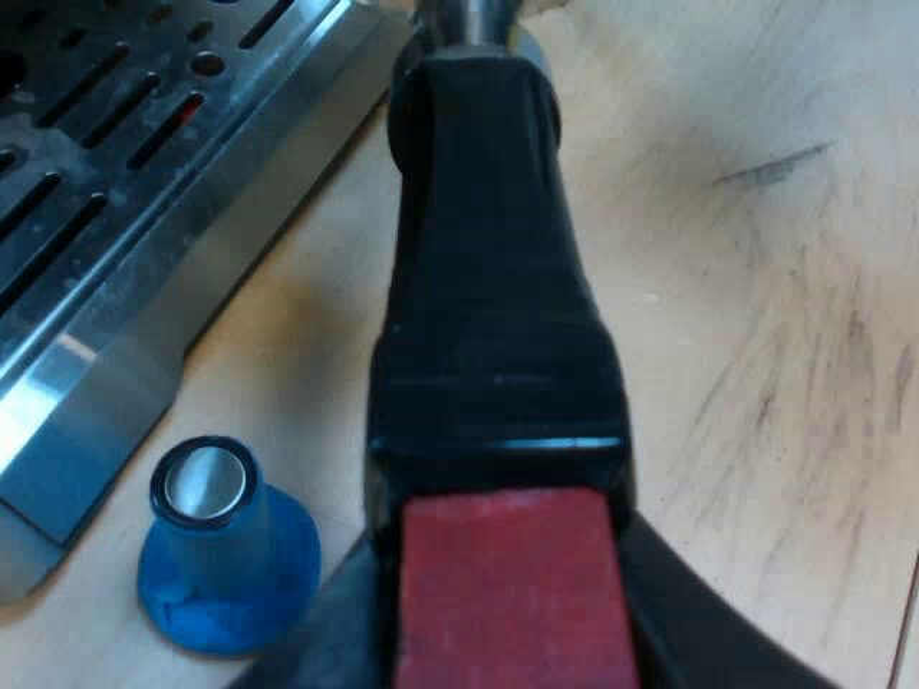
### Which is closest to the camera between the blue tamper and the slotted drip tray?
The blue tamper is closer.

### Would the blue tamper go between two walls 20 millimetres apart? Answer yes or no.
no

